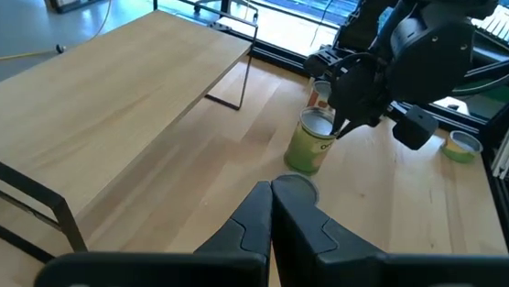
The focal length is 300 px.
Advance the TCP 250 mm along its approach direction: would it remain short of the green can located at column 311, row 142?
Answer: yes
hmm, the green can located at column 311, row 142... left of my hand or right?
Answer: right
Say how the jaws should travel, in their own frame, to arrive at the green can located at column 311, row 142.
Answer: right: 101 mm, down: 102 mm and forward: 336 mm
